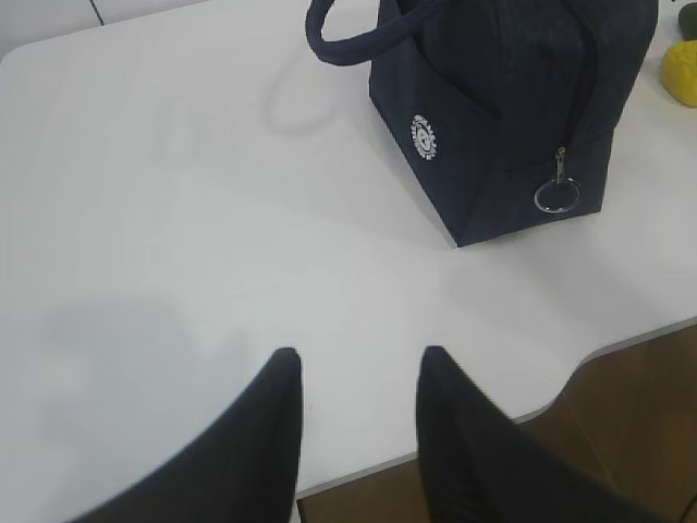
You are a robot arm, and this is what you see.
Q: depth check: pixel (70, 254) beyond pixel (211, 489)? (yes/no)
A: yes
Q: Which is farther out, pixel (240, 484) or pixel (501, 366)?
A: pixel (501, 366)
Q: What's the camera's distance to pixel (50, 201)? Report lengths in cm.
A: 50.0
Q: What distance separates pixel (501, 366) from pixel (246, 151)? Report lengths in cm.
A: 30.0
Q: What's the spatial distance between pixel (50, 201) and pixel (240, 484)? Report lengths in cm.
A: 51.0
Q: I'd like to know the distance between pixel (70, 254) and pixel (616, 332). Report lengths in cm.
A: 43.4
